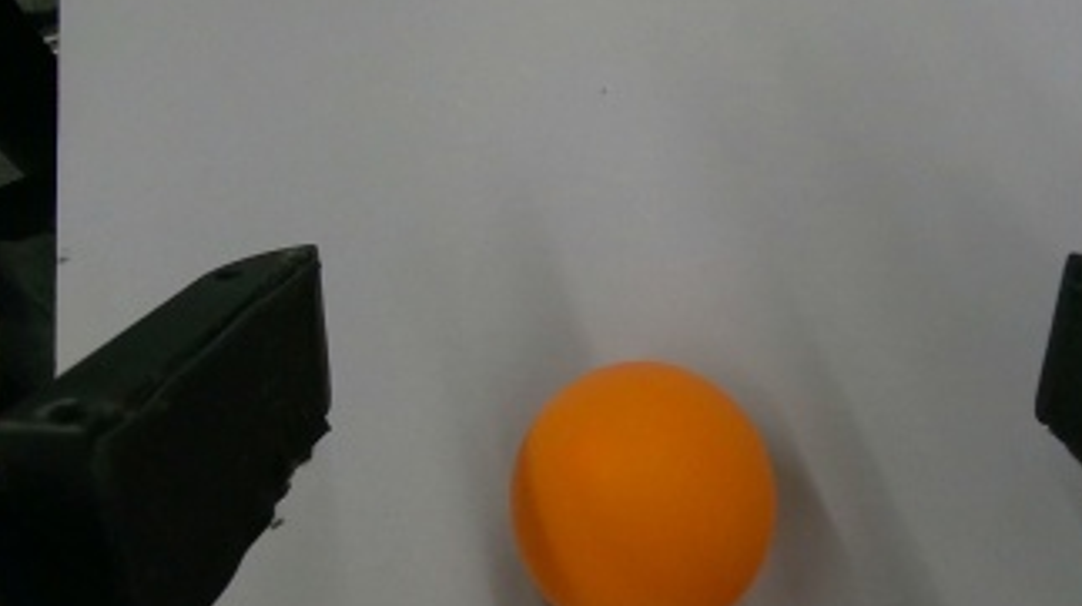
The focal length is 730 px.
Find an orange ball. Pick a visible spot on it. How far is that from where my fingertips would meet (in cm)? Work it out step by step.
Where the fingertips would meet: at (666, 256), depth: about 11.2 cm
Orange ball: at (641, 487), depth: about 9.7 cm
Forward = object depth - fingertip depth = 9.7 - 11.2 = -1.5 cm
Right of the fingertips: about -0.4 cm
Down from the fingertips: about 3.0 cm
Distance = sqrt(forward^2 + right^2 + down^2) = sqrt((-1.5)^2 + (-0.4)^2 + 3.0^2) = 3.4 cm
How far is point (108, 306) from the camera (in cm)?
16.0
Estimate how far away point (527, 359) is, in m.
0.145
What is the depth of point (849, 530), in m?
0.125
